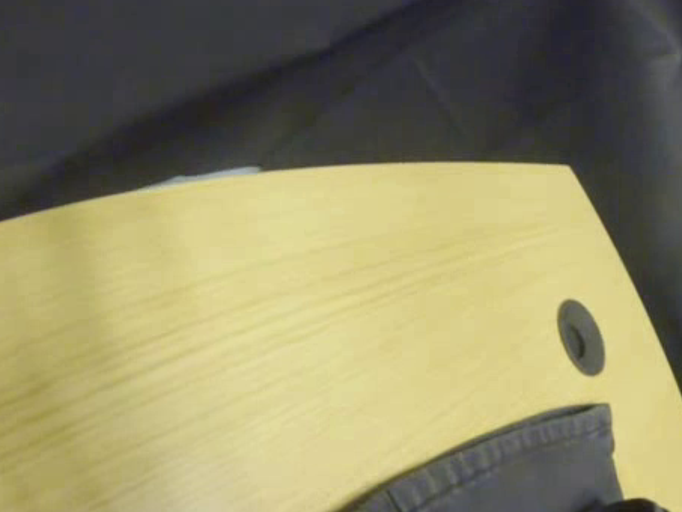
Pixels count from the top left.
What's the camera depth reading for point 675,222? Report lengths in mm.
557
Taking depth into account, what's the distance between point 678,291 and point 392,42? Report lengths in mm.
770
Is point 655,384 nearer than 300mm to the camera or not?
Nope
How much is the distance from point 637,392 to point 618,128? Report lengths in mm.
495
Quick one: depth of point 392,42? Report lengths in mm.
927
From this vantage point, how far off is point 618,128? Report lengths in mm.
638
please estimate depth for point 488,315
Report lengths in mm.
286
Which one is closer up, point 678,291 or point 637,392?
point 637,392
